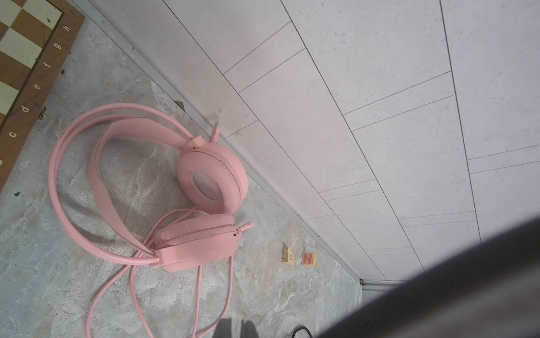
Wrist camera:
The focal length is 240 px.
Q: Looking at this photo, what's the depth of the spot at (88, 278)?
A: 218 millimeters
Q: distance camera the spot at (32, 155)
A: 207 millimeters
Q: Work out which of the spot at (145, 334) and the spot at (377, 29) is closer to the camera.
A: The spot at (145, 334)
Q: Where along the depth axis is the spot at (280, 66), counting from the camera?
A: 369 millimeters
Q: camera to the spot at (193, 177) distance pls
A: 332 millimeters
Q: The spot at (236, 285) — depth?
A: 393 millimeters
